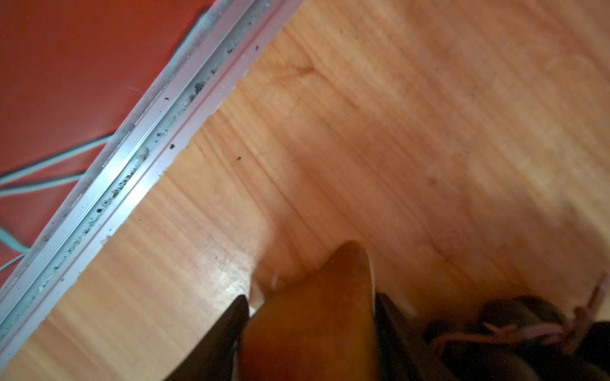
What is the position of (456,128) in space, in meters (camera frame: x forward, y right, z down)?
(0.088, 0.060, -0.021)

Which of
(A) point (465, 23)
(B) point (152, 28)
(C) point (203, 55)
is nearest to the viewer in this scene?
(A) point (465, 23)

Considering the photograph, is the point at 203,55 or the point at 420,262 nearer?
the point at 420,262

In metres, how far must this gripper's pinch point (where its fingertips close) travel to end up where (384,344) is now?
0.032

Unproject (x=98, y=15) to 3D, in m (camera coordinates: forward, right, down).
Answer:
(0.088, -0.088, -0.065)

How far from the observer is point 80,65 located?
0.096 metres

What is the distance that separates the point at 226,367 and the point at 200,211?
0.058 metres

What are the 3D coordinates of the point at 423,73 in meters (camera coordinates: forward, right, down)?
(0.087, 0.046, -0.042)

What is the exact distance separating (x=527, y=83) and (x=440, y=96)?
0.112 ft

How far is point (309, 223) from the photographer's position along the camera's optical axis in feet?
0.314

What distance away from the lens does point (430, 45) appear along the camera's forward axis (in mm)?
86

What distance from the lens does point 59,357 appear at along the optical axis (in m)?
0.112

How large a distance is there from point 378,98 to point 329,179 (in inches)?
1.48

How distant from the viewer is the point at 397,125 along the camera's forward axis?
90 millimetres

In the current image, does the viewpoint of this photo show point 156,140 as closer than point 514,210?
No

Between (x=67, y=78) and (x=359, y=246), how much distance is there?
0.149m

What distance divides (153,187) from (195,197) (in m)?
0.020

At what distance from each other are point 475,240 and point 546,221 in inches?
1.15

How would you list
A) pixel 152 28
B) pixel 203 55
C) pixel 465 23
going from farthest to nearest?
pixel 203 55
pixel 152 28
pixel 465 23

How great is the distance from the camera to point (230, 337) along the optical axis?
7.4 centimetres

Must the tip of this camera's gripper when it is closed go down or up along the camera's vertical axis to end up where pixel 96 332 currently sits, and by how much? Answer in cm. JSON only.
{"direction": "down", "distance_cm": 2.0}

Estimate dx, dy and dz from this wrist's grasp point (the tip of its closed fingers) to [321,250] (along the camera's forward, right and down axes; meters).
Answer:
(0.003, 0.006, -0.022)

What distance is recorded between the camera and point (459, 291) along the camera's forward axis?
9.5 centimetres

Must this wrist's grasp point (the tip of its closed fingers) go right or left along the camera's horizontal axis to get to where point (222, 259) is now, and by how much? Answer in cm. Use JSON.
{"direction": "left", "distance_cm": 4.0}

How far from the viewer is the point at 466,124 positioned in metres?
0.088

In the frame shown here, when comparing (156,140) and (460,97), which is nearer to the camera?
(460,97)

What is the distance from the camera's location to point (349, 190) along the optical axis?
0.306ft
